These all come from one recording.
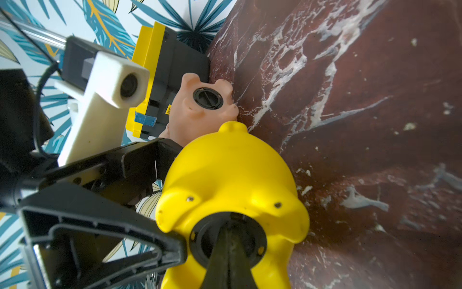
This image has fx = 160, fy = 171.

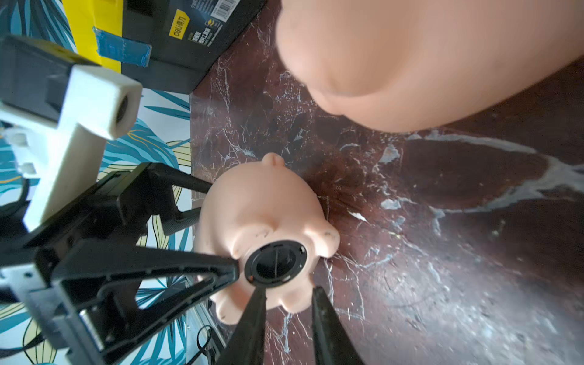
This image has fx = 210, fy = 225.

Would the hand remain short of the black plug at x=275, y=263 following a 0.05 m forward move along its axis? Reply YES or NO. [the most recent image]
NO
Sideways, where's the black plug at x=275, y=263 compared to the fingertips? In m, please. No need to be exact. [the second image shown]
For the black plug at x=275, y=263: 0.01 m to the left.
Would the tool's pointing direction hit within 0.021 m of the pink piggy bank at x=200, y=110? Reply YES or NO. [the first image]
NO
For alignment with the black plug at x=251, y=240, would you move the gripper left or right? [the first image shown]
From what I can see, right.
